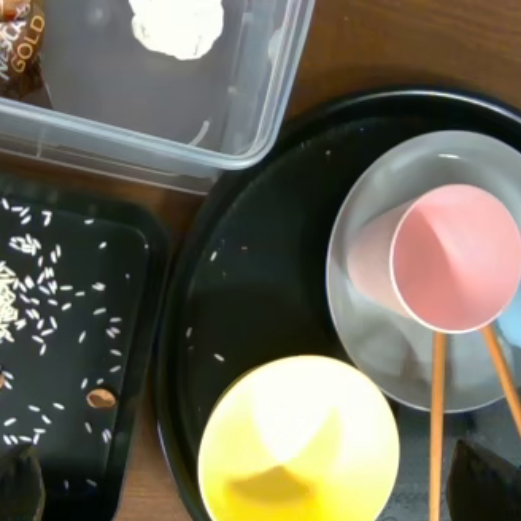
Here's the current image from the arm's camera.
In an unaltered print of this photo, which half, right or left, should you tell a friend to check for the pink cup?
Right.
Suppose a robot must pull the pink cup, not push it, so it ends up further off-centre in the image. Which side of the pink cup should the gripper hold, right or left?
Right.
